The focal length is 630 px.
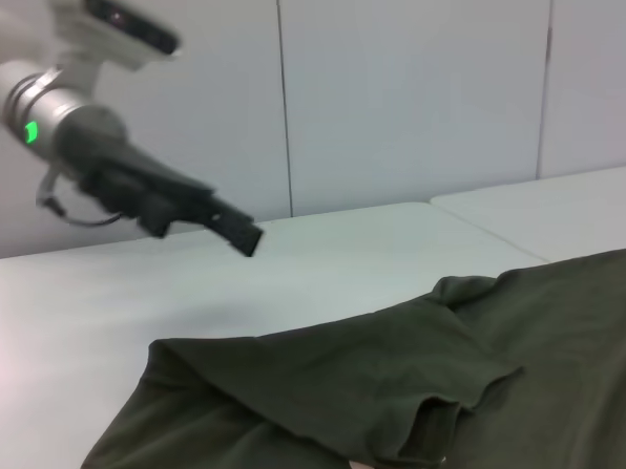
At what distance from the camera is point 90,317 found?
60.7 cm

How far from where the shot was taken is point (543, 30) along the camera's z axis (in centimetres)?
89.7

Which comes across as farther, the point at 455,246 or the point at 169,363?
the point at 455,246

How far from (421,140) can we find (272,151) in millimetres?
215

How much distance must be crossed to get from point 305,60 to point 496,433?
1.796 feet

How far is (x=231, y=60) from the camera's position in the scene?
2.583 ft

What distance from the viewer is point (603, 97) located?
0.964 m

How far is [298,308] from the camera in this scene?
601 mm

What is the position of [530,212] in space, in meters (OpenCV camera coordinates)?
(0.287, -0.029, 0.844)

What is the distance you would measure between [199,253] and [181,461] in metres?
0.381

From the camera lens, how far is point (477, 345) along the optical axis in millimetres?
509

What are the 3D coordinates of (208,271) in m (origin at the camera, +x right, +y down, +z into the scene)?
(-0.115, 0.041, 0.700)

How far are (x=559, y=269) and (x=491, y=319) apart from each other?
14.1cm

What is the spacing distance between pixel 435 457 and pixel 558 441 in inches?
3.16

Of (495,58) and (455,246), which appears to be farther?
(495,58)

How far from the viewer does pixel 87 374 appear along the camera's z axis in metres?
0.508

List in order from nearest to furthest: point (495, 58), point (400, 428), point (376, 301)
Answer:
point (400, 428)
point (376, 301)
point (495, 58)

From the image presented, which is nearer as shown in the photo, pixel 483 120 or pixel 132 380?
pixel 132 380

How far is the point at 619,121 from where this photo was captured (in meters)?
0.988

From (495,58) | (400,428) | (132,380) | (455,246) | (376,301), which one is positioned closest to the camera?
(400,428)

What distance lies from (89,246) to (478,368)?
523mm

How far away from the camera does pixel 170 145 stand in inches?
31.53

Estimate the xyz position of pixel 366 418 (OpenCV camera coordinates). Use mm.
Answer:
(36, 125, 431)
